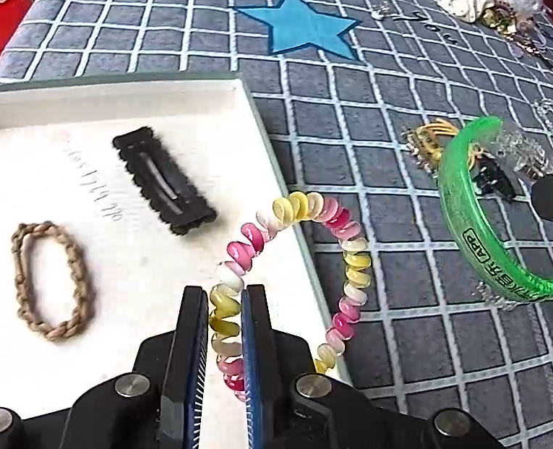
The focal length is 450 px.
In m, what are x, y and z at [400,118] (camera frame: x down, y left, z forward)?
(-0.082, -0.100, 0.338)

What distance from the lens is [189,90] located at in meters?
0.27

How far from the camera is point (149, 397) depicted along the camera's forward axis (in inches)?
2.96

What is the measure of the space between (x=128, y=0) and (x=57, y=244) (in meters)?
0.27

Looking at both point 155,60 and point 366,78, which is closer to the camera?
point 155,60

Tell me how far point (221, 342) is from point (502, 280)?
96 millimetres

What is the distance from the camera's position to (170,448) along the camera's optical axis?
6.7 centimetres

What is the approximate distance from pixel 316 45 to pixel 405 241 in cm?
20.4

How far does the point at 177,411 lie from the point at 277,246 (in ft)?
0.55

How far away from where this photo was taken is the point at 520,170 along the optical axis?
177 mm

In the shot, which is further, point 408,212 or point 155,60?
point 155,60

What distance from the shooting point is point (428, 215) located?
284mm

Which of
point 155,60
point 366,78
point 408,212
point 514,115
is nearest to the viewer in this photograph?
point 408,212

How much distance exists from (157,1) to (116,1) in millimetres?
40

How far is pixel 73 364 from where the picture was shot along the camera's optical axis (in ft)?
0.59

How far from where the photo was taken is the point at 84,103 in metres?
0.26

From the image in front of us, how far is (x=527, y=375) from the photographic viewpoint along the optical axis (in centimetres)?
23.1

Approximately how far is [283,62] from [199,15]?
0.327ft

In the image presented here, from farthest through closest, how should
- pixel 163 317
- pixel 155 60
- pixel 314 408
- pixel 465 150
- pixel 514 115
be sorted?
pixel 514 115
pixel 155 60
pixel 163 317
pixel 465 150
pixel 314 408

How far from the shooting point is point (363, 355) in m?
0.22

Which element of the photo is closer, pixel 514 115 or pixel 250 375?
pixel 250 375

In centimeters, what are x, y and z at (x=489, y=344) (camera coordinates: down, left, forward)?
(7.3, -12.8, 23.9)

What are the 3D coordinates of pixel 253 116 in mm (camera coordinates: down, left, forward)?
(-63, 13, 255)
